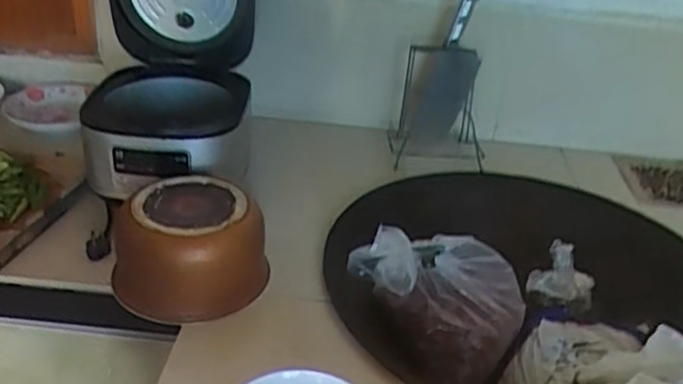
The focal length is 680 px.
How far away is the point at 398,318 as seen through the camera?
0.990 m

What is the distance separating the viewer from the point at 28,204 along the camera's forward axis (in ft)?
3.199

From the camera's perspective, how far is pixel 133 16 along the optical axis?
125.0 centimetres

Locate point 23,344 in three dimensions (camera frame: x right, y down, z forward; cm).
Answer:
(-48.5, 23.2, 103.3)

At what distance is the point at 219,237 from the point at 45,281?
10.38 inches

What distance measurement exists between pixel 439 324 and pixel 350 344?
16.5 centimetres

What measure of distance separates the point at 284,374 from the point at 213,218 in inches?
10.11

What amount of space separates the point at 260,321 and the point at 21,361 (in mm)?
455

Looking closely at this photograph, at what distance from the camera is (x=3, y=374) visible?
1.078 metres

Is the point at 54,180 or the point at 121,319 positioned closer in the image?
the point at 121,319

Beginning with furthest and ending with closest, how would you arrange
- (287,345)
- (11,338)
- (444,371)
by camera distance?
(11,338) > (444,371) > (287,345)

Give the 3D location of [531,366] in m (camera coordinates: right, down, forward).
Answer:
(0.272, 0.250, 0.973)

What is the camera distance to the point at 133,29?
4.117 ft

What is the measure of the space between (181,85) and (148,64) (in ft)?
0.282

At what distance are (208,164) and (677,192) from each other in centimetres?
89.6

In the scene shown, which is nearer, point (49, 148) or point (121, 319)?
point (121, 319)

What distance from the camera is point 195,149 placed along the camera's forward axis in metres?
0.997

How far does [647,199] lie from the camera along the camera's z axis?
1283 millimetres

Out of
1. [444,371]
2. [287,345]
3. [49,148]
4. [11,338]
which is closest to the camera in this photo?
[287,345]

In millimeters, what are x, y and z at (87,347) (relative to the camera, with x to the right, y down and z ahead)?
(-373, 228, 997)

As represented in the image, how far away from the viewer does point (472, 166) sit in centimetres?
132.2

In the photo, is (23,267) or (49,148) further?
(49,148)

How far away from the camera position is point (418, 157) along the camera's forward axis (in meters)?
1.314
